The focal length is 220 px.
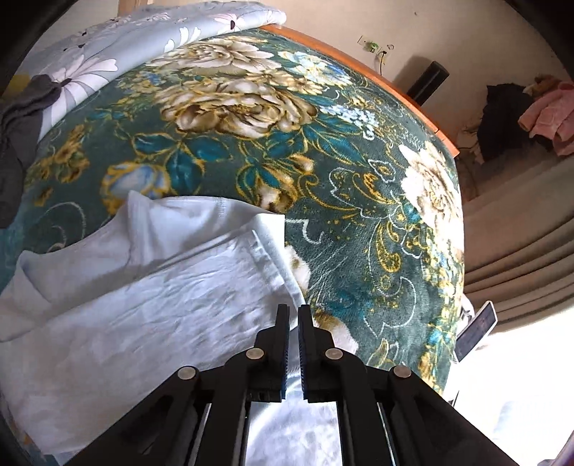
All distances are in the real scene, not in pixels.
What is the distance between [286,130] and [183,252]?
207mm

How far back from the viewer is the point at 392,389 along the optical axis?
5.6 centimetres

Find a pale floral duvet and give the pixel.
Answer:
[126,47]

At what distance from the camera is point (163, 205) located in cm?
15.9

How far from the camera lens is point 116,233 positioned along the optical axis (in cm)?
15.0

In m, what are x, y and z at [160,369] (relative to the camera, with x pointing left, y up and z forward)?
(0.094, -0.086, 0.123)

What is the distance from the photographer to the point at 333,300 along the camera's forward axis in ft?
0.656

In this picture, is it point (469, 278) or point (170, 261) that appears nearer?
point (170, 261)

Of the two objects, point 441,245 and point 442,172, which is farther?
point 442,172

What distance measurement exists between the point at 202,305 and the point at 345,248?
148 millimetres

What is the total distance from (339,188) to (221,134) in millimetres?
155

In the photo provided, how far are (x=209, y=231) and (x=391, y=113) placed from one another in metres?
0.497

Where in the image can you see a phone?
[477,326]

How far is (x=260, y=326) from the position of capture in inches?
6.12

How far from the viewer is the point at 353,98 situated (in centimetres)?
37.6

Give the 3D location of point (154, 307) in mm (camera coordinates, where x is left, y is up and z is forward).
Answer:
(101, -41, 138)

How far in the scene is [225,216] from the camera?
185mm

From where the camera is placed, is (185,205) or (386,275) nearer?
(185,205)

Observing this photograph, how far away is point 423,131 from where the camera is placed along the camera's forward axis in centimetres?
46.0
